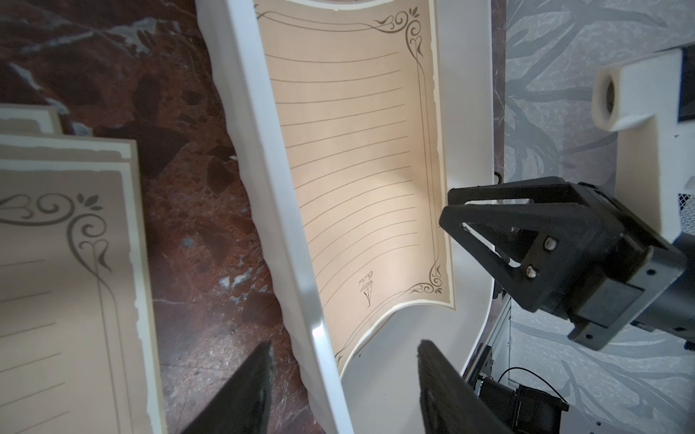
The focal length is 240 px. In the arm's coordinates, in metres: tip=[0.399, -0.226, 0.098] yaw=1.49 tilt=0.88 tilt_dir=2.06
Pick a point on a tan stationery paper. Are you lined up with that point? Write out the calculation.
Tan stationery paper: at (353, 62)
Where the gripper would land if lowered straight down: (328, 342)
Error right in the picture ≈ 0.076 m
Error up in the picture ≈ 0.157 m
Picture right, in the arm's axes = (cos(yaw), sin(yaw)) = (cos(1.49), sin(1.49)) = (0.081, 0.997)
Picture up, in the arm's axes = (-sin(yaw), cos(yaw)) = (-0.997, 0.081)
Move = error right × picture right + error up × picture up = 0.076 × (0.081, 0.997) + 0.157 × (-0.997, 0.081) = (-0.150, 0.088) m
Target = tip + move = (0.399, -0.226) + (-0.150, 0.088) = (0.249, -0.138) m
Length of the move = √((-0.150)² + 0.088²) = 0.174 m
Lined up (within 0.02 m)? 0.174 ≥ 0.02, so no
